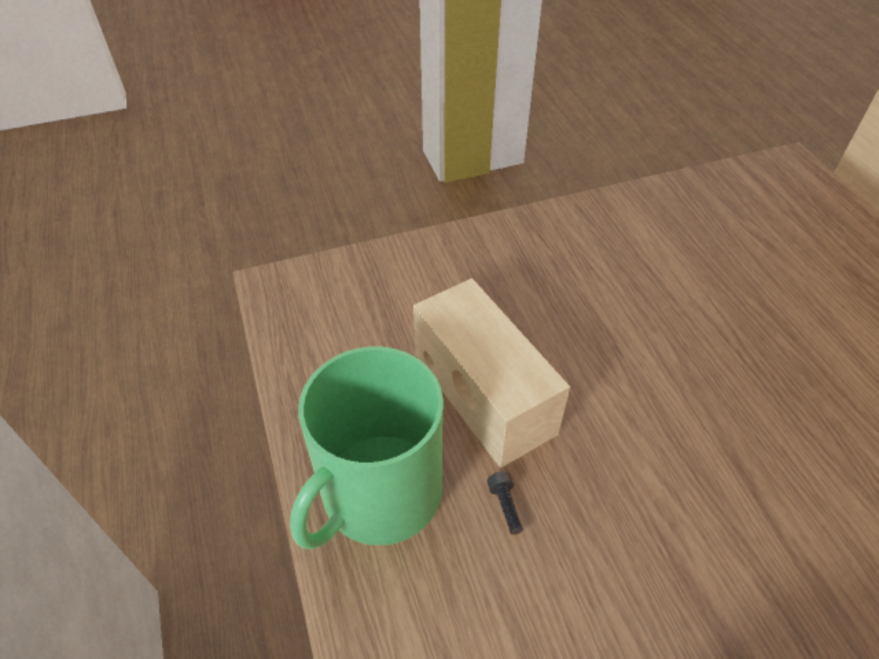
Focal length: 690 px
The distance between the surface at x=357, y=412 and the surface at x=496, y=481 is 114 millimetres.
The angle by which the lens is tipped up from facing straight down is 40°.
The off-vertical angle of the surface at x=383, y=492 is 0°.
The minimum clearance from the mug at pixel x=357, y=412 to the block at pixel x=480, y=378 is 40 millimetres.
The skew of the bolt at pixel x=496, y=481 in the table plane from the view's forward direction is 14°.
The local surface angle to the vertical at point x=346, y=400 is 0°.
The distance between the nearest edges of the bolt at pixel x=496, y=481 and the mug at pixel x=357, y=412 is 33 millimetres.
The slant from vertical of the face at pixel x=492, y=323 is 90°.
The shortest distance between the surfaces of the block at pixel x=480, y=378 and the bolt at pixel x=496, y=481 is 12 millimetres.
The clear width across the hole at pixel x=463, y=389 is 33 millimetres.
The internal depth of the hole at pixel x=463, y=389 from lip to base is 8 millimetres.
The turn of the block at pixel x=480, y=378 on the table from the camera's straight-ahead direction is 32°.
